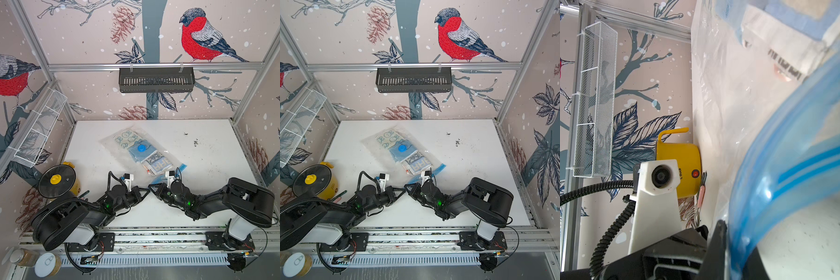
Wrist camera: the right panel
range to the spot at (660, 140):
19.6 inches
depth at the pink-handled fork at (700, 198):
18.1 inches
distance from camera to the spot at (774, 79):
5.1 inches
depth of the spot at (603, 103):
23.0 inches
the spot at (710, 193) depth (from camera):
15.2 inches
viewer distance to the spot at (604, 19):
25.8 inches
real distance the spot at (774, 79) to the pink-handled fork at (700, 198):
15.5 inches
